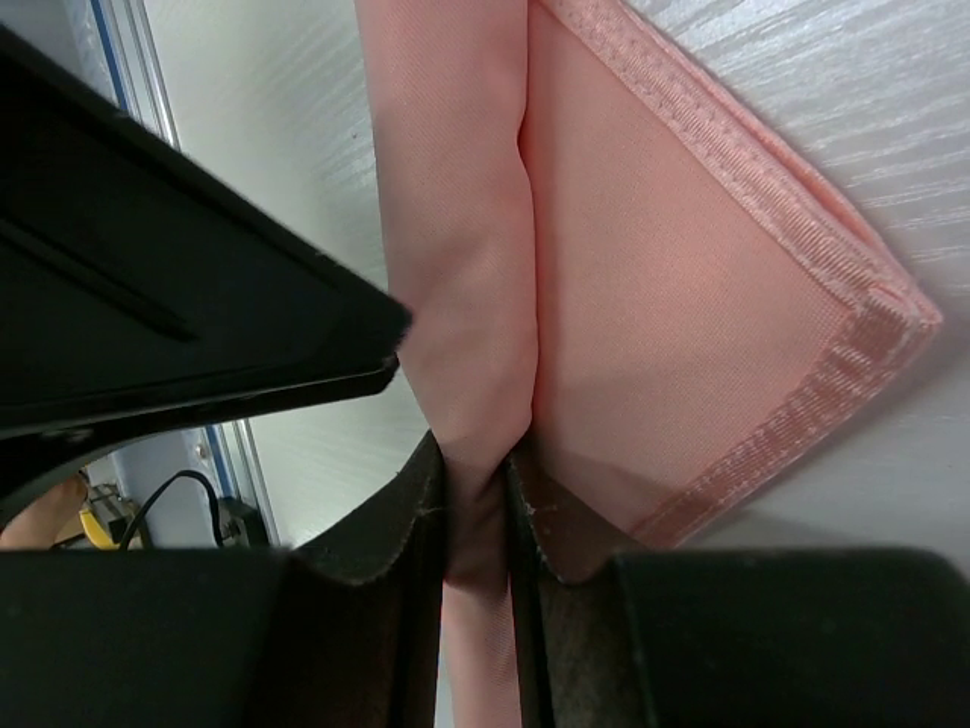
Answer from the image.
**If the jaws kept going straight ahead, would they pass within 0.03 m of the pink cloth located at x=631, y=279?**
no

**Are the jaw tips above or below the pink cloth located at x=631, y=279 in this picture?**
below

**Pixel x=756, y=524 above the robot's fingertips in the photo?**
no

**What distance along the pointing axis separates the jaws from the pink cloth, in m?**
0.005 m

